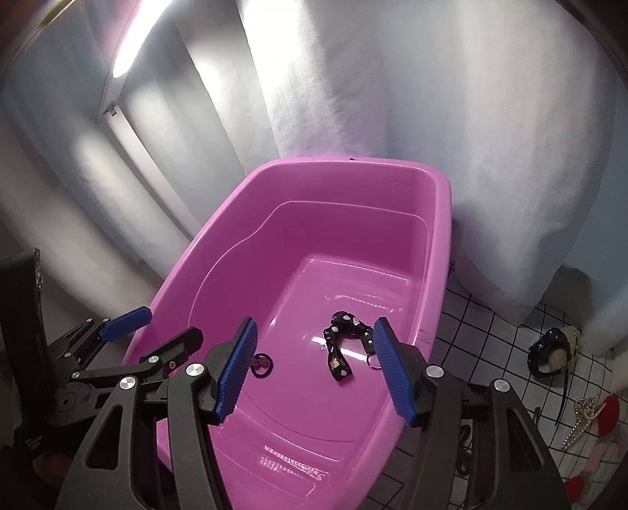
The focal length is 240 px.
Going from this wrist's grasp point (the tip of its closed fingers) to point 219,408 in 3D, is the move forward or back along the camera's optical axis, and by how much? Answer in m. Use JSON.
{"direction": "back", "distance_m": 0.068}

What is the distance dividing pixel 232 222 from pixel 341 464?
1.115 feet

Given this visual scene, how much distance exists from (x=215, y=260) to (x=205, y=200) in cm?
21.2

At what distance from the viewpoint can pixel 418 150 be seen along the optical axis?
0.26m

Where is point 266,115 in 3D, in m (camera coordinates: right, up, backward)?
(-0.079, 0.247, -0.329)

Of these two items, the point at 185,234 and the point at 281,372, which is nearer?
the point at 281,372

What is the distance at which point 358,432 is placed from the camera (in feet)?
0.83

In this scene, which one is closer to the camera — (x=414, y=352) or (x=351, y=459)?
(x=414, y=352)

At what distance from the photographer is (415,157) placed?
26.7 centimetres

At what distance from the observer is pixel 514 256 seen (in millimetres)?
188

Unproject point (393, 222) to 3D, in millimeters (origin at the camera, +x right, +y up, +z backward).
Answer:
(99, 59, -294)

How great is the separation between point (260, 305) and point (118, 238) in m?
0.31

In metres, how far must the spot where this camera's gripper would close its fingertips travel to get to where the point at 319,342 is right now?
0.22

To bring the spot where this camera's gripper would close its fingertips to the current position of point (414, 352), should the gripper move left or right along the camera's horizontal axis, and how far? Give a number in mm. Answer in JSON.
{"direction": "right", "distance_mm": 39}

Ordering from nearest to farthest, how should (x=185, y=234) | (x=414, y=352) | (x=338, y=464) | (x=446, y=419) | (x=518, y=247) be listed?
(x=446, y=419)
(x=414, y=352)
(x=518, y=247)
(x=338, y=464)
(x=185, y=234)

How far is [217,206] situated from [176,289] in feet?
0.88

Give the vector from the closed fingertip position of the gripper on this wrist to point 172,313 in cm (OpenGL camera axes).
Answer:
(-16.1, -1.4, -10.3)

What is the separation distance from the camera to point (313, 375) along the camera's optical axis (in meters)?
0.31

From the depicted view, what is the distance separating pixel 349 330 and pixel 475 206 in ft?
0.75

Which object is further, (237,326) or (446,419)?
(237,326)

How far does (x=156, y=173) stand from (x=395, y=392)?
17.20 inches

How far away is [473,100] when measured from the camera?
0.496 ft

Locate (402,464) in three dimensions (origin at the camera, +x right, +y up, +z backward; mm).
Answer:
(108, -243, -211)

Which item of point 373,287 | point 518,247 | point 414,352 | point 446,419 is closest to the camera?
point 446,419

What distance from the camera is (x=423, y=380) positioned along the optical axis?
71 millimetres

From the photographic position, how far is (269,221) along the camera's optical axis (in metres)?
0.34

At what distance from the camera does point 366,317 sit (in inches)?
13.46
